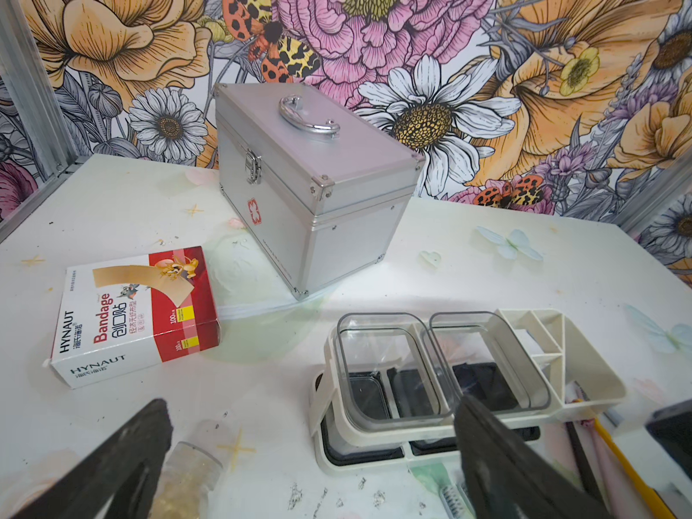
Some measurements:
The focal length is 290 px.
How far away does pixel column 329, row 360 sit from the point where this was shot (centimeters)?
21.8 centimeters
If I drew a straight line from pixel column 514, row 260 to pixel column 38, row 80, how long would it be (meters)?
0.815 meters
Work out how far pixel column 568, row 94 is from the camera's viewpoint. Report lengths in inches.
21.3 inches
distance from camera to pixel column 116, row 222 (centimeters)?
37.9 centimeters
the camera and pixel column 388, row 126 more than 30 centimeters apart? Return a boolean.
True
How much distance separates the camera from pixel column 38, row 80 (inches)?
15.1 inches
